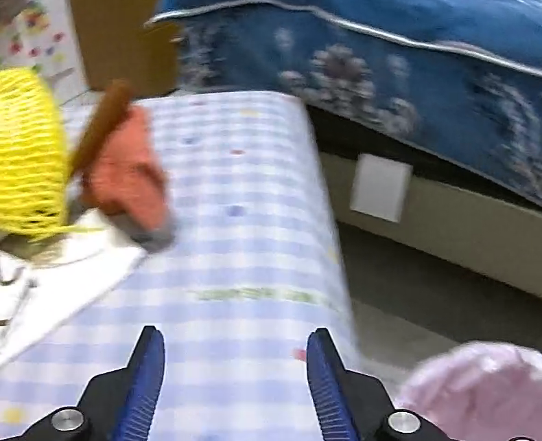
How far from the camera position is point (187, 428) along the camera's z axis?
0.680ft

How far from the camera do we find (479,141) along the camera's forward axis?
0.53m

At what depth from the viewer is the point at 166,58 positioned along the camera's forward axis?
155.5 cm

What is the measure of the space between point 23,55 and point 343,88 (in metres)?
1.44

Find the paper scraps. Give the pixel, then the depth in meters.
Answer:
[23,295], 0.268 meters

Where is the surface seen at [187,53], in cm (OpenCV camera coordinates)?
(-14.9, -30.9, 73.0)

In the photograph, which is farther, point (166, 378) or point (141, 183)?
point (141, 183)

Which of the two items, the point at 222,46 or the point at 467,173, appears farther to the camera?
the point at 222,46

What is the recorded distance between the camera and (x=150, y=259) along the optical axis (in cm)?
30.9

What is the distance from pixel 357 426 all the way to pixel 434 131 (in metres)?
0.56

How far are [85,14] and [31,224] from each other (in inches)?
62.39

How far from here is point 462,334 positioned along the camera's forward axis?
0.75m

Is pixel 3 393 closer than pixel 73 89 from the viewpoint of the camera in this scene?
Yes

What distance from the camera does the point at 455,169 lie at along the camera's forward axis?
601mm

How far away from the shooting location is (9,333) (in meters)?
0.25

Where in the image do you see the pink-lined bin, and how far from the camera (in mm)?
[524,408], 400 mm

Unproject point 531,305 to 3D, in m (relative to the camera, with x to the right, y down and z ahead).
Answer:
(0.571, 0.176, 0.784)

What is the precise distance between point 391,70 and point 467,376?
399 mm

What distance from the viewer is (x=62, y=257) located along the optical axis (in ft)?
1.01
